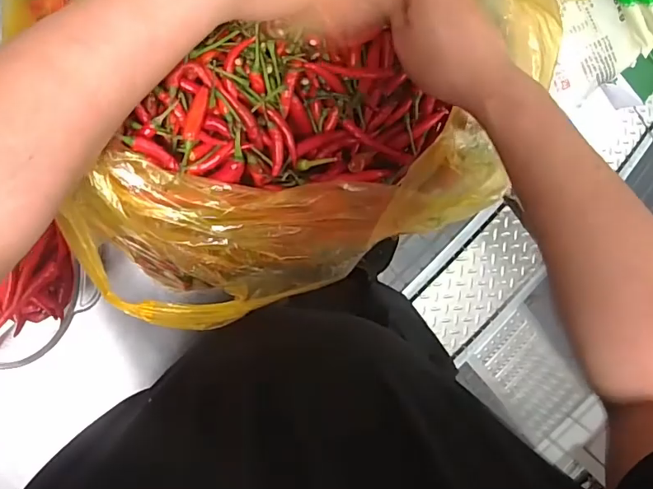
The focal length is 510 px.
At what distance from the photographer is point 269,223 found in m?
0.337

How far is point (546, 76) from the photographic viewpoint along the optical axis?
0.350 meters

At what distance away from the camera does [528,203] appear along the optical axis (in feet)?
1.034

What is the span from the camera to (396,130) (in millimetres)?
432

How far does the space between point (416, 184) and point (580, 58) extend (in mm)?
681

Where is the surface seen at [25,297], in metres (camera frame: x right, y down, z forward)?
(-0.250, 0.041, 0.368)

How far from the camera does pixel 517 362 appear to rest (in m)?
1.436

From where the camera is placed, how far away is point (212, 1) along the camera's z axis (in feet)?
0.843

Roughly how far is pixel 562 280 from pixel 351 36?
233 mm

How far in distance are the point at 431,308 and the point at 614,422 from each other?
1.056 metres

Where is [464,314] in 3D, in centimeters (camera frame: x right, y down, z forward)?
(38.3, 18.4, 134.4)

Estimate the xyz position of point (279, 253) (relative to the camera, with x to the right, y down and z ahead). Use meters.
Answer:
(-0.032, 0.006, 0.349)

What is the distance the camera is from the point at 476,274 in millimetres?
1336

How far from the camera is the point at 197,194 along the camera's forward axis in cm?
33.4

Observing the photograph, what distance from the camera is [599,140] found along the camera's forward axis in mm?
1339
